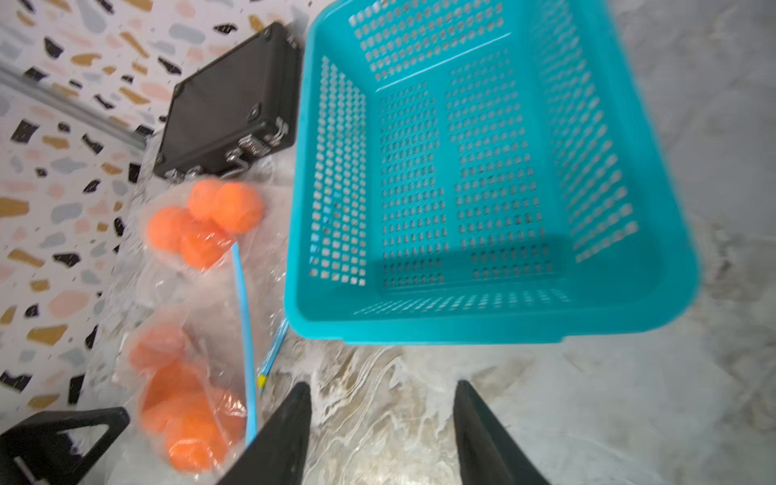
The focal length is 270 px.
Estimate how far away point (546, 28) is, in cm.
25.1
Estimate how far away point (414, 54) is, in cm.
34.4
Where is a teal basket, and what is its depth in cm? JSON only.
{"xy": [486, 219], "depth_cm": 27.7}
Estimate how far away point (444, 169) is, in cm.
31.1
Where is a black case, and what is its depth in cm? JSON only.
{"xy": [233, 106], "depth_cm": 44.1}
